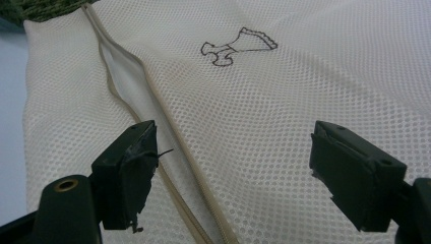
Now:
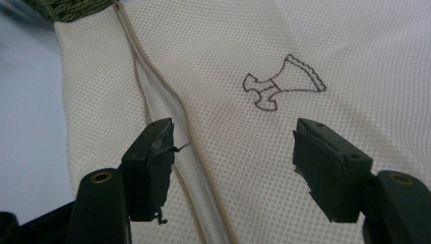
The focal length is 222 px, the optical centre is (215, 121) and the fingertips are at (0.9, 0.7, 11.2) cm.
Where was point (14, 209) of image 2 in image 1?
out of view
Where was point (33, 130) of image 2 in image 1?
out of view
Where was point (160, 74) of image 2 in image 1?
[123, 48]
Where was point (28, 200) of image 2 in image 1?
out of view
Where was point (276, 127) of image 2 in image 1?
[234, 76]
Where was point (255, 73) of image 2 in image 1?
[212, 41]
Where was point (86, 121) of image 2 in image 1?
[47, 90]
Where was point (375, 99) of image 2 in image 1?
[323, 47]
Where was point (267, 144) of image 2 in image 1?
[226, 90]
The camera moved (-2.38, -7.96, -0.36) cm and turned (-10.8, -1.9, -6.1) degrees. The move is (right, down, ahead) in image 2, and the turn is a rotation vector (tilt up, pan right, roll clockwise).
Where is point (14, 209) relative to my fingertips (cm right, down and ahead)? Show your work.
Same point in image 1: out of view, so can't triangulate
Estimated depth ≈ 16.9 cm
Right of the camera = (x − centre x) × depth / focal length = (14 − 215) × 16.9 / 222 = -15.3 cm
Down from the camera = (y − centre y) × depth / focal length = (209 − 121) × 16.9 / 222 = 6.7 cm
From the fingertips = (right, down, depth) − fingertips = (-15.3, 6.7, 16.9) − (0.9, 0.7, 11.2) = (-16.2, 6.0, 5.7) cm
Between the fingers? no
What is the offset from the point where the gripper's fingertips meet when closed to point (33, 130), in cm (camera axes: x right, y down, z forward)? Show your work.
Same point in image 1: out of view, so can't triangulate
Estimated depth ≈ 20.1 cm
Right of the camera ≈ -16.7 cm
Down from the camera ≈ 0.8 cm
From the fingertips = (right, down, depth) − fingertips = (-16.7, 0.8, 20.1) − (0.9, 0.7, 11.2) = (-17.6, 0.1, 8.9) cm
Between the fingers? no
